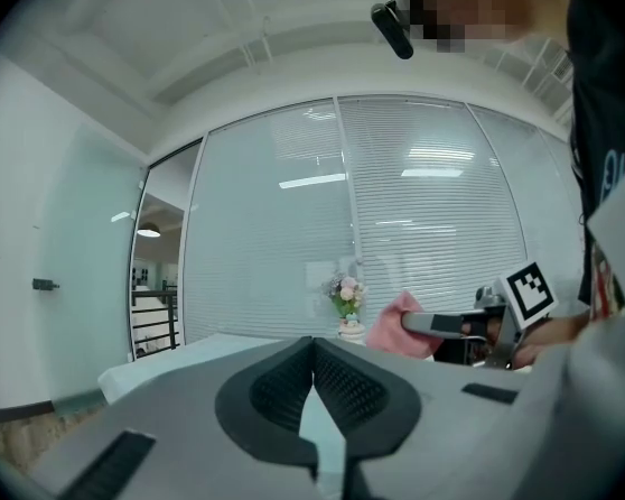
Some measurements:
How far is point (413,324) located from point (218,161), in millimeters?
1424 millimeters.
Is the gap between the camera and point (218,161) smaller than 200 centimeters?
Yes.
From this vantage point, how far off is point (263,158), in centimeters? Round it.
100 centimeters.
